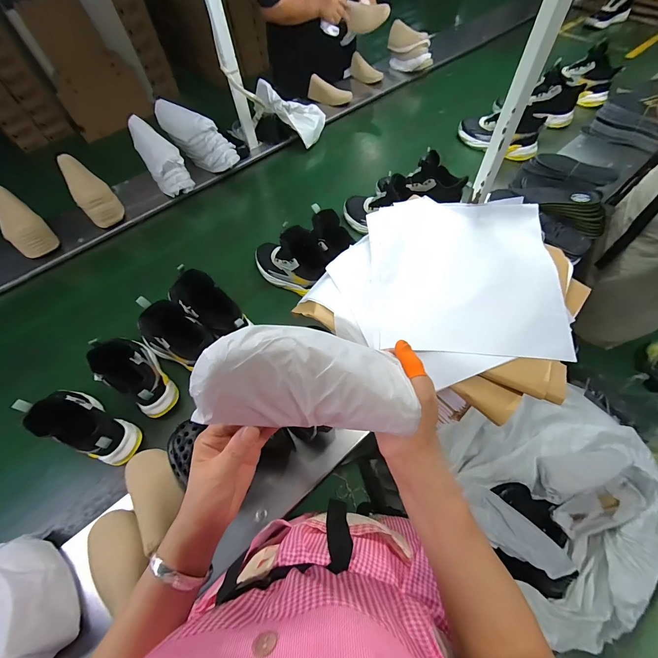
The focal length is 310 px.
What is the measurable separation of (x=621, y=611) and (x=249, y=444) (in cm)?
106.1

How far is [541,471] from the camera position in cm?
83.5

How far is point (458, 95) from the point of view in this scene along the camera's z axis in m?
1.339

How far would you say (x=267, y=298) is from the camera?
90.6cm

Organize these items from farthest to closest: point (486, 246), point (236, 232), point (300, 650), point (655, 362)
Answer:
point (655, 362) → point (236, 232) → point (486, 246) → point (300, 650)

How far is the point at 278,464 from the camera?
615 mm

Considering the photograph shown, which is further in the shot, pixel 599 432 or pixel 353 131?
pixel 353 131

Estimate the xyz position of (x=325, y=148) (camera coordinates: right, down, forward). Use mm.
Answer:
(-16, -758, 1287)

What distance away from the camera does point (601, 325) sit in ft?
3.500

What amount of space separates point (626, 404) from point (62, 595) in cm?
170.8

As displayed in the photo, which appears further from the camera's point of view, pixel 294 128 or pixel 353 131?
pixel 353 131

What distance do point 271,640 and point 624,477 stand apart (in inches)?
41.80

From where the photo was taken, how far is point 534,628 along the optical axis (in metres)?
0.265

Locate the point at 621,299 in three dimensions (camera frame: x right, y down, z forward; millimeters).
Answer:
(939, -96, 982)

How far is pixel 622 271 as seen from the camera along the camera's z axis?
932mm

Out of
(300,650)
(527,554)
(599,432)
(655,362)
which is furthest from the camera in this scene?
(655,362)

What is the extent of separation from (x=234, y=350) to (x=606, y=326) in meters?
1.326

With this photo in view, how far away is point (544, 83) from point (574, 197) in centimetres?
68.3

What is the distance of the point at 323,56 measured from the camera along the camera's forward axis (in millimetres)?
1402

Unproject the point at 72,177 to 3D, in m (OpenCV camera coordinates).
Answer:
(-0.755, -0.445, 0.899)

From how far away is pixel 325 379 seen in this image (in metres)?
0.250

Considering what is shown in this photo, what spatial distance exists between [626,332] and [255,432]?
1.323 m

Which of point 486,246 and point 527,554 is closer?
point 486,246
